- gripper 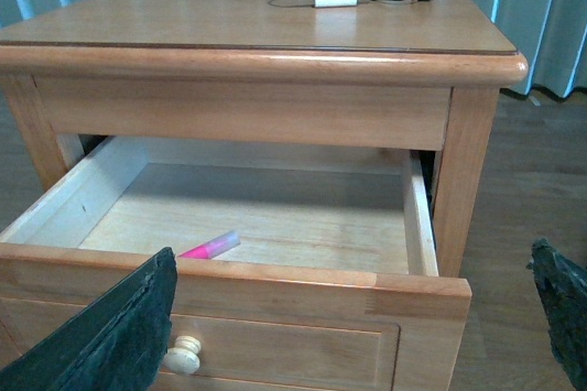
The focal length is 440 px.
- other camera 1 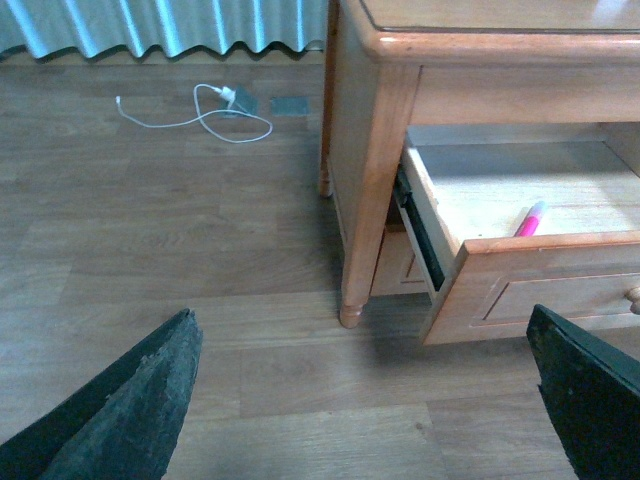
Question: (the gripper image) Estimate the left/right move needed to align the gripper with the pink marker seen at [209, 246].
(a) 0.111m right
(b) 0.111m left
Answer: b

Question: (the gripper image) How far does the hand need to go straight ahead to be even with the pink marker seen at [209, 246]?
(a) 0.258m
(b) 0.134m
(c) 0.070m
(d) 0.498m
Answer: a

